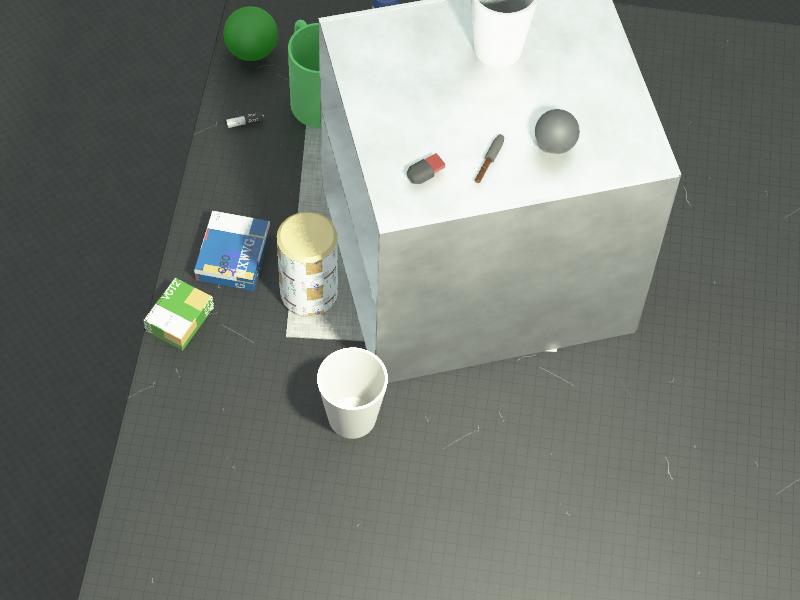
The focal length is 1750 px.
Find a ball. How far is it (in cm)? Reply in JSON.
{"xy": [250, 33], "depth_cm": 212.5}
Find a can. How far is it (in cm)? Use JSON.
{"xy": [308, 263], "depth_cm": 188.8}
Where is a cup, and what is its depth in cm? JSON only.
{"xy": [352, 388], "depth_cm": 192.2}
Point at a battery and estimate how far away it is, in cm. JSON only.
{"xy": [244, 119], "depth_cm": 211.9}
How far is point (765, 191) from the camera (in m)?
2.096
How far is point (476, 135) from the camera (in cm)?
174.5
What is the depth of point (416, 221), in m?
1.690
